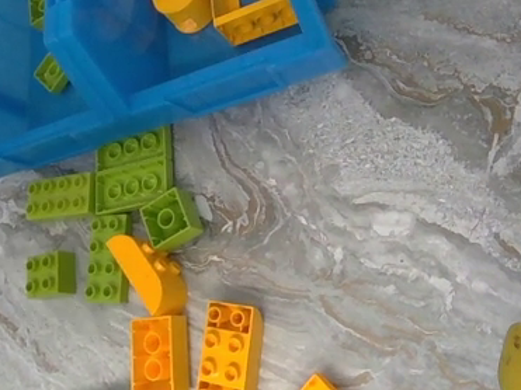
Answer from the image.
If the lime green brick at (63,195) were pulled directly toward the orange brick at (160,362), would it move to the right or left in the image?
right
If this photo were flipped horizontally, which side of the orange brick at (160,362) would the lime green brick at (63,195) appear on, right or left?
right
Reading the photo row by row from the bottom, which of the small green lego at (170,216) or the orange brick at (160,362) would you reach first?
the orange brick
